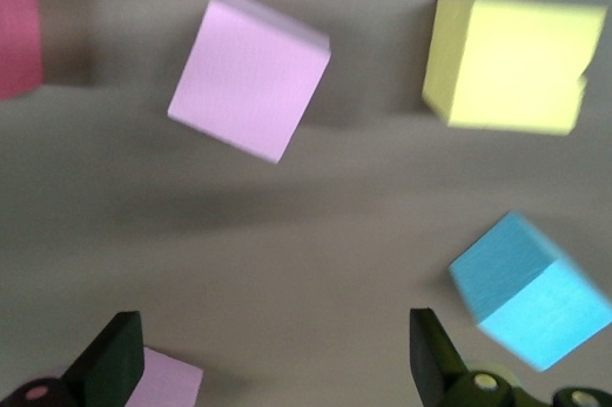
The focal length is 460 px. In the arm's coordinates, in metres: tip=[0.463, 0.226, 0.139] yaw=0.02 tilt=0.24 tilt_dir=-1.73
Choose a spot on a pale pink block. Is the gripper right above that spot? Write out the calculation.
Pale pink block: at (161, 401)
Spot straight below the gripper: (297, 166)
Error right in the image: about -0.098 m
Error up in the image: about -0.168 m
Image right, in the arm's axes = (cos(yaw), sin(yaw)) = (cos(0.02), sin(0.02)) = (1.000, 0.020)
Image up, in the arm's axes = (-sin(yaw), cos(yaw)) = (-0.020, 1.000)
Move = error right * image right + error up * image up = -0.098 * (1.000, 0.020) + (-0.168) * (-0.020, 1.000) = (-0.095, -0.170) m
New position = tip + move = (0.463, 0.226) + (-0.095, -0.170) = (0.368, 0.056) m
Distance to move = sqrt((-0.095)^2 + (-0.170)^2) = 0.195 m
Lined up (within 0.02 m)? 0.195 >= 0.02, so no
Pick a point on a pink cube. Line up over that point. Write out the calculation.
Pink cube: at (255, 66)
Spot straight below the gripper: (297, 166)
Error right in the image: about -0.014 m
Error up in the image: about 0.077 m
Image right, in the arm's axes = (cos(yaw), sin(yaw)) = (cos(0.02), sin(0.02)) = (1.000, 0.020)
Image up, in the arm's axes = (-sin(yaw), cos(yaw)) = (-0.020, 1.000)
Move = error right * image right + error up * image up = -0.014 * (1.000, 0.020) + 0.077 * (-0.020, 1.000) = (-0.016, 0.077) m
New position = tip + move = (0.463, 0.226) + (-0.016, 0.077) = (0.447, 0.303) m
Distance to move = sqrt((-0.016)^2 + 0.077^2) = 0.079 m
Lined up before the move (within 0.02 m)? 0.079 >= 0.02, so no
